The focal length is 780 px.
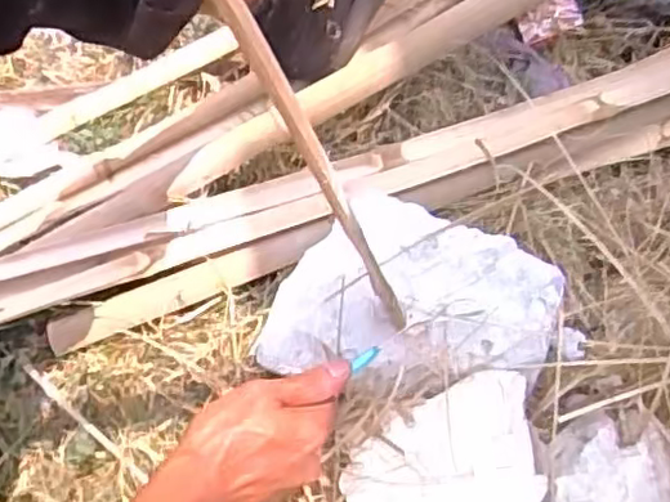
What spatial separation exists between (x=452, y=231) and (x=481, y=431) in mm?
142

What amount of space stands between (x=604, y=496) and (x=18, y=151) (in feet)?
1.853

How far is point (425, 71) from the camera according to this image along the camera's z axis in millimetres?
661

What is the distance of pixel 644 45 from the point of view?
70.6 centimetres

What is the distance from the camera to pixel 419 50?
0.632m

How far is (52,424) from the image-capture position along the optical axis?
0.605 metres

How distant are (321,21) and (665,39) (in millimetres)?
321

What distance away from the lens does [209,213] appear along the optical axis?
25.71 inches

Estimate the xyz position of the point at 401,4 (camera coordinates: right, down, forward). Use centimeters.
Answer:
(5.6, -20.9, 66.6)

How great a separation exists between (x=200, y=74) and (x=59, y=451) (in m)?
0.345

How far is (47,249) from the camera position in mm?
653

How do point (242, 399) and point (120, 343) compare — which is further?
point (120, 343)

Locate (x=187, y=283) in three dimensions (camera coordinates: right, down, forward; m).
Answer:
(-0.120, 0.027, 0.637)

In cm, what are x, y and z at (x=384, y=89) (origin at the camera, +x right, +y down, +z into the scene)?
(4.2, -13.6, 66.1)

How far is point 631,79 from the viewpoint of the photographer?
0.673 m

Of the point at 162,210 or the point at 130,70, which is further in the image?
the point at 130,70

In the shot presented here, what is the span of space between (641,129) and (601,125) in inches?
1.47

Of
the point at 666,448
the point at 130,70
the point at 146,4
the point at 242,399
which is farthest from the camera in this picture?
the point at 130,70

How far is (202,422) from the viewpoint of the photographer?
0.457m

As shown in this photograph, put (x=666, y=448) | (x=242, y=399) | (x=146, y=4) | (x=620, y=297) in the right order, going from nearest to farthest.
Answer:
(x=146, y=4) → (x=242, y=399) → (x=666, y=448) → (x=620, y=297)

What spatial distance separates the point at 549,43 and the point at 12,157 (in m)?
0.496

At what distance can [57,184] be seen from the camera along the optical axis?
2.274ft
